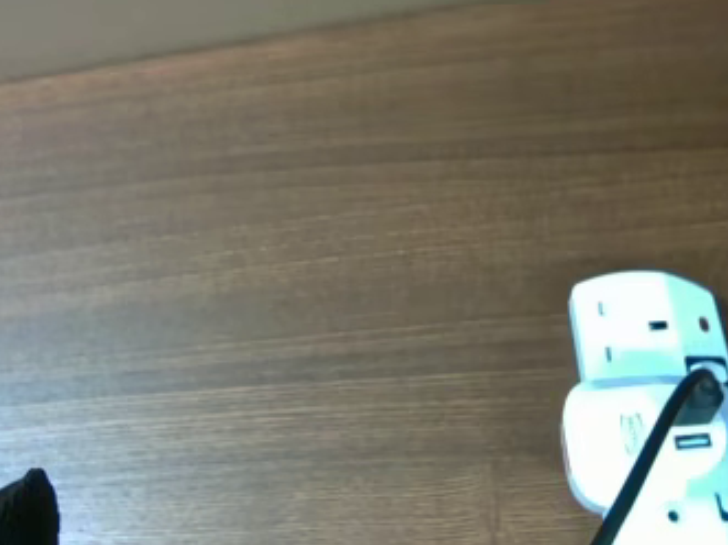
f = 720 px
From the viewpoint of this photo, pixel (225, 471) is 0.349 m away.
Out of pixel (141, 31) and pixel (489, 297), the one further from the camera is pixel (141, 31).
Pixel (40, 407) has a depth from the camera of 0.382 m.
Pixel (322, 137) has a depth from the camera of 0.425 m.
